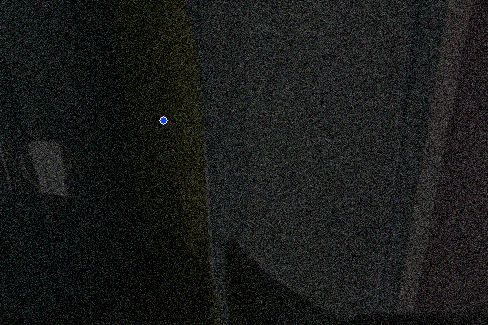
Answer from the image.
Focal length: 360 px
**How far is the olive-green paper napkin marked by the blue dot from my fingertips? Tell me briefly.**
61 millimetres in a straight line.

